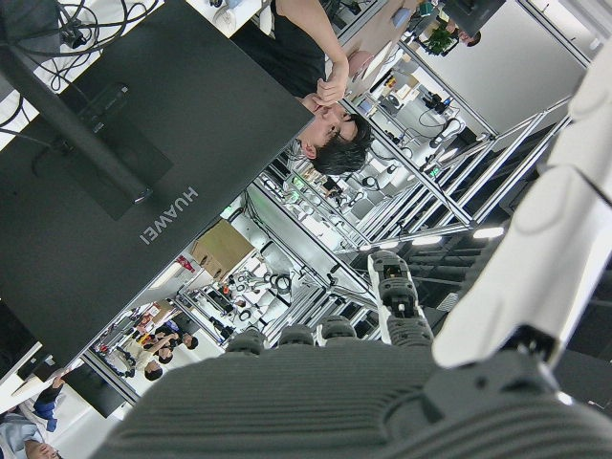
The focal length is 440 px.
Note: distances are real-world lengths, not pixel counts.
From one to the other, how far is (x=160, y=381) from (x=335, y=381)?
4.1cm

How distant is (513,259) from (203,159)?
2.030 feet

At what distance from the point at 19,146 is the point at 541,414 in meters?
0.788

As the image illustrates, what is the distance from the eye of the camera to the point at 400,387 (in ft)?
0.322

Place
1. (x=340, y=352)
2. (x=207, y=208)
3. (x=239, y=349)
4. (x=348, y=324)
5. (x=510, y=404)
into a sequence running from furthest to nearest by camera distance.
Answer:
(x=207, y=208)
(x=348, y=324)
(x=239, y=349)
(x=340, y=352)
(x=510, y=404)

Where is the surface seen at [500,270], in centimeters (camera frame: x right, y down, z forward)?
(4.1, 0.8, 9.5)

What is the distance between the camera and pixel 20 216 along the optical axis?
66.2cm

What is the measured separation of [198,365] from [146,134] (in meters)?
0.634

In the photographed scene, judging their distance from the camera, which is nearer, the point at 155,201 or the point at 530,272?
the point at 530,272

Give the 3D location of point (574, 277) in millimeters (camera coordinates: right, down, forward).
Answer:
(54, 9, 90)

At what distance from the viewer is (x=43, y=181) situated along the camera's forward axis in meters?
0.668

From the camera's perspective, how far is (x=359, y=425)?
2.59 inches

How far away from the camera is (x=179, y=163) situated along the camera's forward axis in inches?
26.26

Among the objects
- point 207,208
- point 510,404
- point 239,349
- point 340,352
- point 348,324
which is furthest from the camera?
point 207,208

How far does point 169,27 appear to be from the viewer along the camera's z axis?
705mm

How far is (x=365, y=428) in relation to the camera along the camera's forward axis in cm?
8.6

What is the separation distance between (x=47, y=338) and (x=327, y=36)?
100.2cm

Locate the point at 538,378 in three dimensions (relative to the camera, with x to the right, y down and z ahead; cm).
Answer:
(4.3, 2.7, 8.2)

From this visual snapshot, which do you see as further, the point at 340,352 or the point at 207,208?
the point at 207,208

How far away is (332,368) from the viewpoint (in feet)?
0.350

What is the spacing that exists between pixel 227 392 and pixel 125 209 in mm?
617

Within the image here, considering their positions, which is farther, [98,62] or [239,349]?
[98,62]

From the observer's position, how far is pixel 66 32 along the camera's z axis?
0.702m
